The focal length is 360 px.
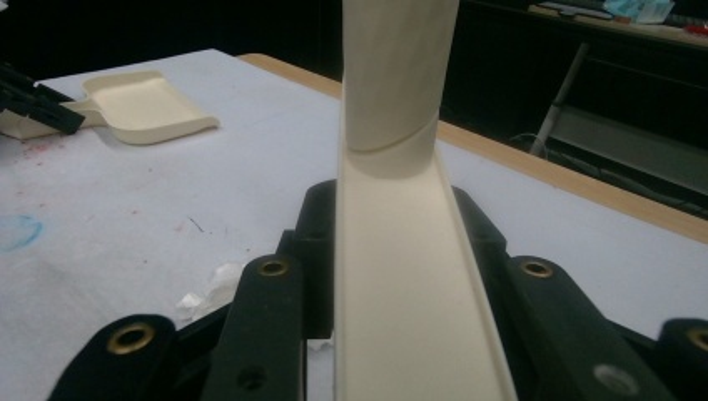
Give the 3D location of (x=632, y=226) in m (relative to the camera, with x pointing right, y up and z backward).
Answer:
(0.266, -0.025, -0.343)

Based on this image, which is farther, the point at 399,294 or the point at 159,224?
the point at 159,224

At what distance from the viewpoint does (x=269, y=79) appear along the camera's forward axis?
21.87 inches

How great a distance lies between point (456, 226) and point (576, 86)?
1.646 m

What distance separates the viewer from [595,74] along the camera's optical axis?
53.51 inches

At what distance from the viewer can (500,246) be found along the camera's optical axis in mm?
81

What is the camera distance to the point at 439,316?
0.066 metres

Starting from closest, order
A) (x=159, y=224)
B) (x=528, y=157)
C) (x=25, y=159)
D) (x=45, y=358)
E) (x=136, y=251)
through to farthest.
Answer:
(x=45, y=358) < (x=136, y=251) < (x=159, y=224) < (x=25, y=159) < (x=528, y=157)

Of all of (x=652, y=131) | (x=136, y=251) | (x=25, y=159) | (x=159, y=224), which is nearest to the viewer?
(x=136, y=251)

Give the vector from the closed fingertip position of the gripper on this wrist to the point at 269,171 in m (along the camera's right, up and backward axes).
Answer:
(-0.091, 0.035, -0.244)

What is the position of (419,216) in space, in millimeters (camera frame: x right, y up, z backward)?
(16, -4, -85)

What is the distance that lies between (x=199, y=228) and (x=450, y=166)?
26.0 cm

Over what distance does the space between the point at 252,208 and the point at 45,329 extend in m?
0.153

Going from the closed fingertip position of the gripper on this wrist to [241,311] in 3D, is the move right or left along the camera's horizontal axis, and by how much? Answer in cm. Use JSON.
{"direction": "left", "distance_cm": 2.8}

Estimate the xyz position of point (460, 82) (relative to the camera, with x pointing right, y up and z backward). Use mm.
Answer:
(533, 587, -1808)

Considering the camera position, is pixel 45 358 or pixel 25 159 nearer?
pixel 45 358

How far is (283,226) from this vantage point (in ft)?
0.968

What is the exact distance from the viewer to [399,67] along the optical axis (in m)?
0.080

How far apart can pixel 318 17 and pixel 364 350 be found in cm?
158.5

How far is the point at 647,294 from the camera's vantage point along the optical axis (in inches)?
10.80

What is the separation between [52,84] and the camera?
0.466 m

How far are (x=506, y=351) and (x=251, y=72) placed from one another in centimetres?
58.4

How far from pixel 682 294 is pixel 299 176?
1.080 ft

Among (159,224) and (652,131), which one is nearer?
(159,224)

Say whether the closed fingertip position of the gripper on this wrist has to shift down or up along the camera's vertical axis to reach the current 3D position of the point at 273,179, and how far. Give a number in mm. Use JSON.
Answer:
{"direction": "up", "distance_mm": 26}

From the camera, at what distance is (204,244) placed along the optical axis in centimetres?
27.0

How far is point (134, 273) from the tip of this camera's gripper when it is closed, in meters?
0.208
